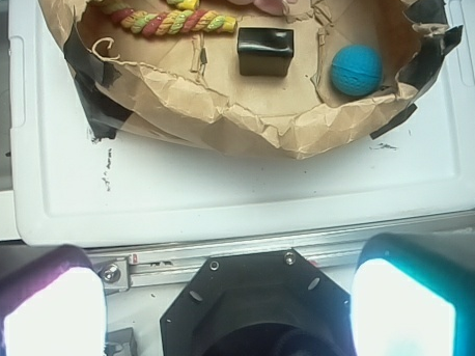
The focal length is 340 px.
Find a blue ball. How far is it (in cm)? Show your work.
Pixel: (356, 72)
Opposite edges: (331, 70), (382, 70)
Apparent size = 382 − 331 = 51 px
Actual size ≈ 3.8 cm
Depth = focal length × actual size / apparent size = 340 × 3.8 / 51 = 25.3 cm
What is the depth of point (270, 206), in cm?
28.7
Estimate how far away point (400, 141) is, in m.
0.290
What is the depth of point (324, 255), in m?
0.283
